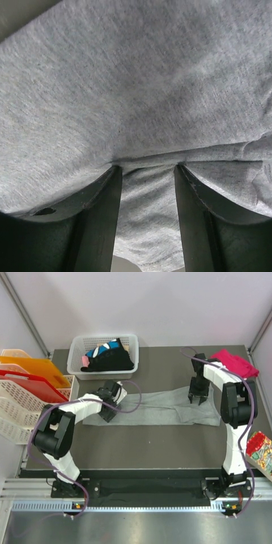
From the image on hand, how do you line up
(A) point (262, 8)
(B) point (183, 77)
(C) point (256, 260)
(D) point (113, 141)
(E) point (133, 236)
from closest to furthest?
1. (C) point (256, 260)
2. (A) point (262, 8)
3. (B) point (183, 77)
4. (D) point (113, 141)
5. (E) point (133, 236)

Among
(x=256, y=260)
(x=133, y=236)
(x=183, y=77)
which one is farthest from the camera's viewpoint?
(x=133, y=236)

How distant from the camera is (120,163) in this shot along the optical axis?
0.14m

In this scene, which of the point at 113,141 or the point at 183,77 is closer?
the point at 183,77

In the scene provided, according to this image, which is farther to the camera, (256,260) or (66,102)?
(66,102)

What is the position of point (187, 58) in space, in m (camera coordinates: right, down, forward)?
(0.024, -0.035, 0.100)

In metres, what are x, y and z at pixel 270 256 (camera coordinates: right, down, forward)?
(0.024, 0.021, 0.037)

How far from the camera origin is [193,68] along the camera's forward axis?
0.10m

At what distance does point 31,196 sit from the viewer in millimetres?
169

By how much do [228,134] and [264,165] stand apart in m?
0.04

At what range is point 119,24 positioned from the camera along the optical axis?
0.09 m

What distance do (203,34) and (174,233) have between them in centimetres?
14.8

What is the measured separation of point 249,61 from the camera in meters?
0.10

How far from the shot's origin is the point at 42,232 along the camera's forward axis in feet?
0.15

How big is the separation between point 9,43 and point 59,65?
21 mm

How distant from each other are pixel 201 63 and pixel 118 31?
40 mm

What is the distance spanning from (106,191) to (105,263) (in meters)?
0.03

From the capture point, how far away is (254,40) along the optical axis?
0.09m

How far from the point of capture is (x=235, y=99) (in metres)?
0.11

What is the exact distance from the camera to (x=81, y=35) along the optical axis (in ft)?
0.32

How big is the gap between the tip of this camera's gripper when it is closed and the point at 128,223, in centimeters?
5.6

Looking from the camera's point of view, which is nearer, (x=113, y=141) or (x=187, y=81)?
(x=187, y=81)

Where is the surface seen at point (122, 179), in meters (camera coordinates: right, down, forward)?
(-0.009, 0.028, 0.146)

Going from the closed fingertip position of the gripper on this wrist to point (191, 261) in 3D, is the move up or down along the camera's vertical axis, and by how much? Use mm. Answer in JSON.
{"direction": "down", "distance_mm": 30}

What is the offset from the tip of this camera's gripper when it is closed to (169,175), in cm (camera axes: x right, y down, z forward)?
(1.4, 0.5, 0.0)

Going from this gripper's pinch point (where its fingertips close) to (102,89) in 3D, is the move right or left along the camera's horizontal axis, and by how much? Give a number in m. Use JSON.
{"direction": "left", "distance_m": 0.025}

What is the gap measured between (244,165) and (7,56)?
141 millimetres
